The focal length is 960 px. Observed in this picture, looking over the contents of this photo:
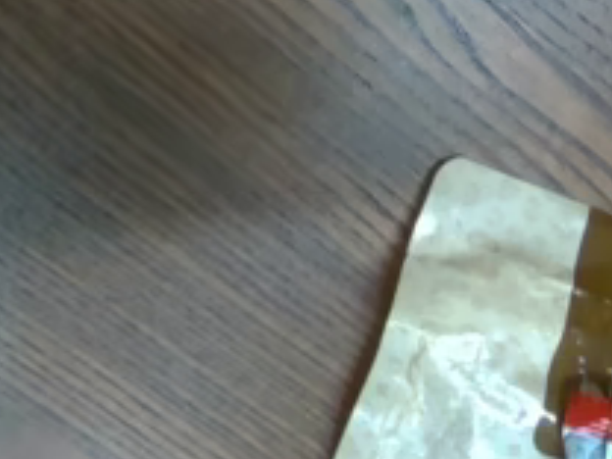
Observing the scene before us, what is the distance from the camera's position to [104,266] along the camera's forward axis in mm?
247

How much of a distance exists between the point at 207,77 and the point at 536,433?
0.12 meters

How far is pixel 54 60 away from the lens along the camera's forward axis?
0.747 ft

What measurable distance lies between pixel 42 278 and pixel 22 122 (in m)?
0.04

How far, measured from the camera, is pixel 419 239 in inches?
9.81

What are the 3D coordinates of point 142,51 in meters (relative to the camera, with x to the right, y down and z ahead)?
(-0.040, -0.043, 0.229)

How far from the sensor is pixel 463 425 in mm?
251

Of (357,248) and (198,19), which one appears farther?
(357,248)

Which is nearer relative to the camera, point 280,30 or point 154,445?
point 280,30

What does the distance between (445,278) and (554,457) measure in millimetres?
53

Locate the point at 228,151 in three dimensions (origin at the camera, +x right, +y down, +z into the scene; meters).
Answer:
(-0.020, -0.020, 0.239)

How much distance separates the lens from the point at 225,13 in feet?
0.75

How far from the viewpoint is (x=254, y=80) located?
234 millimetres

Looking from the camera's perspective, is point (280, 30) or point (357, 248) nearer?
point (280, 30)

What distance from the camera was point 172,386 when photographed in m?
0.26

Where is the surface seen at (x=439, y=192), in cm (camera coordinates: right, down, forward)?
(3.4, -1.0, 24.6)

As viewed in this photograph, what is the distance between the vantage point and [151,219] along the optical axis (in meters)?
0.24

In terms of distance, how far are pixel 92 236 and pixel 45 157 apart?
0.02 metres

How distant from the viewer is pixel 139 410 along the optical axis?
0.859ft

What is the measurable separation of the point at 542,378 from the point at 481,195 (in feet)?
0.16

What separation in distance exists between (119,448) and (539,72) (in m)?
0.15
